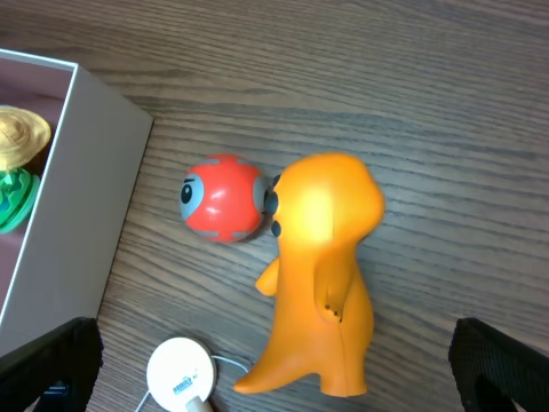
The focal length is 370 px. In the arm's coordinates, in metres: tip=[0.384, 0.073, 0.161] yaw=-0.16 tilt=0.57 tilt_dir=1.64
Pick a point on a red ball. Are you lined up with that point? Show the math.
Red ball: at (223, 187)
Where the gripper would land: (300, 293)
Error right in the picture ~ -0.047 m
Error up in the picture ~ 0.060 m
Picture right, in the arm's axes = (cos(yaw), sin(yaw)) = (cos(-0.16), sin(-0.16)) = (0.987, -0.159)
Picture up, in the arm's axes = (-sin(yaw), cos(yaw)) = (0.159, 0.987)
Move = error right * picture right + error up * picture up = -0.047 * (0.987, -0.159) + 0.060 * (0.159, 0.987) = (-0.037, 0.067) m
New position = tip + move = (0.384, 0.073) + (-0.037, 0.067) = (0.347, 0.140) m
Length of the move = sqrt((-0.037)**2 + 0.067**2) = 0.077 m
Lined up (within 0.02 m)? 0.077 >= 0.02, so no
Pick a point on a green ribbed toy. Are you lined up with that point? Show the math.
Green ribbed toy: at (5, 201)
Where the gripper would land: (300, 293)
Error right in the picture ~ -0.218 m
Error up in the picture ~ 0.057 m
Picture right, in the arm's axes = (cos(yaw), sin(yaw)) = (cos(-0.16), sin(-0.16)) = (0.987, -0.159)
Picture up, in the arm's axes = (-sin(yaw), cos(yaw)) = (0.159, 0.987)
Move = error right * picture right + error up * picture up = -0.218 * (0.987, -0.159) + 0.057 * (0.159, 0.987) = (-0.206, 0.091) m
New position = tip + move = (0.384, 0.073) + (-0.206, 0.091) = (0.178, 0.164) m
Length of the move = sqrt((-0.206)**2 + 0.091**2) = 0.225 m
Lined up (within 0.02 m)? 0.225 >= 0.02, so no
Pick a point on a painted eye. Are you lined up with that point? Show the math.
Painted eye: at (193, 188)
Where the gripper would land: (300, 293)
Error right in the picture ~ -0.065 m
Error up in the picture ~ 0.060 m
Picture right, in the arm's axes = (cos(yaw), sin(yaw)) = (cos(-0.16), sin(-0.16)) = (0.987, -0.159)
Picture up, in the arm's axes = (-sin(yaw), cos(yaw)) = (0.159, 0.987)
Move = error right * picture right + error up * picture up = -0.065 * (0.987, -0.159) + 0.060 * (0.159, 0.987) = (-0.055, 0.070) m
New position = tip + move = (0.384, 0.073) + (-0.055, 0.070) = (0.329, 0.143) m
Length of the move = sqrt((-0.055)**2 + 0.070**2) = 0.089 m
Lined up (within 0.02 m)? 0.089 >= 0.02, so no
